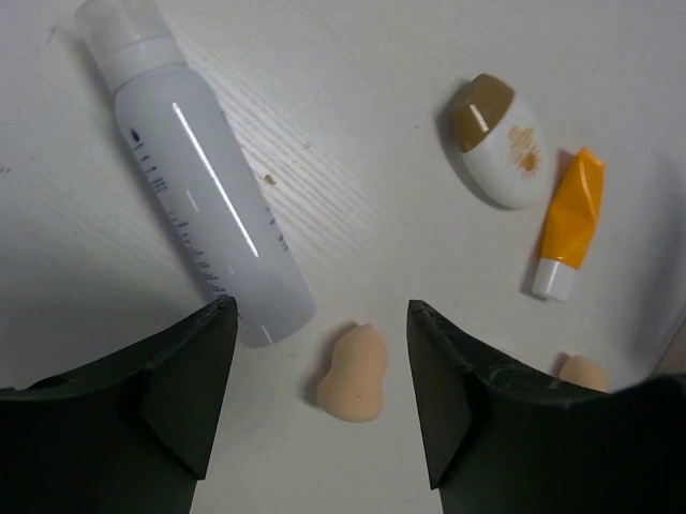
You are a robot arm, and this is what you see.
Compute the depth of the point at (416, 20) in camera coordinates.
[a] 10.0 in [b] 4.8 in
a
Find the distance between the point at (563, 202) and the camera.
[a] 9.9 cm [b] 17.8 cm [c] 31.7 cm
c
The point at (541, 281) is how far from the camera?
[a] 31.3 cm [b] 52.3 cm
a
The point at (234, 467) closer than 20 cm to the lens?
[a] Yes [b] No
b
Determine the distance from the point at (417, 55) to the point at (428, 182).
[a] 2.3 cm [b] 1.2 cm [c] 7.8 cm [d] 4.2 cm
c
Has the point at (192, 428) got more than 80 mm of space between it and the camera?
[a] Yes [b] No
a
